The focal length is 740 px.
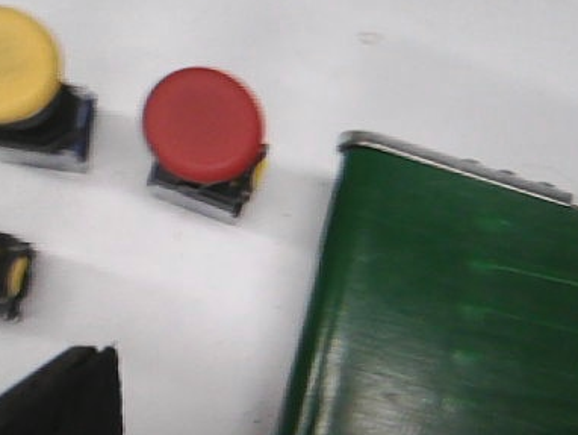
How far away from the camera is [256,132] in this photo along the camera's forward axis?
243 millimetres

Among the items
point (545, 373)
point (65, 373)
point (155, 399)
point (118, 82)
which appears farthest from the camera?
point (118, 82)

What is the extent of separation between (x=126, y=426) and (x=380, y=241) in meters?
0.124

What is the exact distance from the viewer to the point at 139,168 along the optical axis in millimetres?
311

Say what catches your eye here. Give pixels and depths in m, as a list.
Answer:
- yellow button (2, 68): 0.238 m
- green conveyor belt (474, 405): 0.235 m
- red button (205, 128): 0.242 m

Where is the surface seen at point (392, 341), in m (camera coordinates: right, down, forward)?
(0.033, 0.040, 0.236)

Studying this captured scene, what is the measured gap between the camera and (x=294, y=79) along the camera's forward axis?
32.6 cm

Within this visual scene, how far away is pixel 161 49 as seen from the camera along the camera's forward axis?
32.3 centimetres

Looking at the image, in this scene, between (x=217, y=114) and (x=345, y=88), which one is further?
(x=345, y=88)

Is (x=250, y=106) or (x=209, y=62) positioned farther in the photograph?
(x=209, y=62)

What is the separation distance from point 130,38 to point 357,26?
0.099 meters

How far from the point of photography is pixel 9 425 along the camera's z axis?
87 mm

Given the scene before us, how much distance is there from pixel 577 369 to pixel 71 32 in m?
0.239

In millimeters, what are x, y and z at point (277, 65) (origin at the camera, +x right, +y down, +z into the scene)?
(-5, -66, 326)

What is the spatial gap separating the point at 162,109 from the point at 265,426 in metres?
0.130

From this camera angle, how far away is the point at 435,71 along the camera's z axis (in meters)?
0.334

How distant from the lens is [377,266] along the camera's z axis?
241mm

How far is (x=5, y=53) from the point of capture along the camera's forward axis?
239 mm
